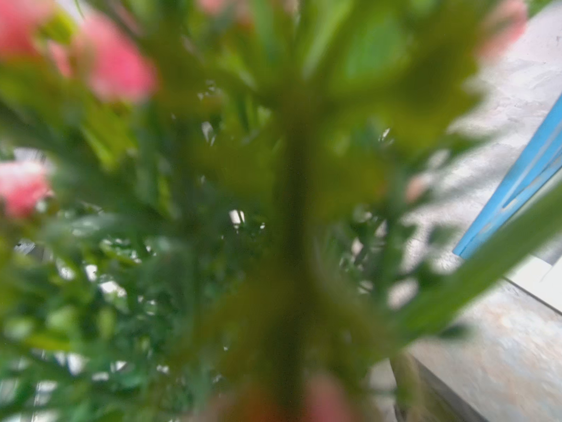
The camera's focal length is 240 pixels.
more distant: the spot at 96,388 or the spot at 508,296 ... The spot at 508,296.
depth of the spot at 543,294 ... 16 cm.
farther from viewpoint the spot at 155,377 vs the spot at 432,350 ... The spot at 432,350.
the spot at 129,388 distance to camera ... 7 cm.
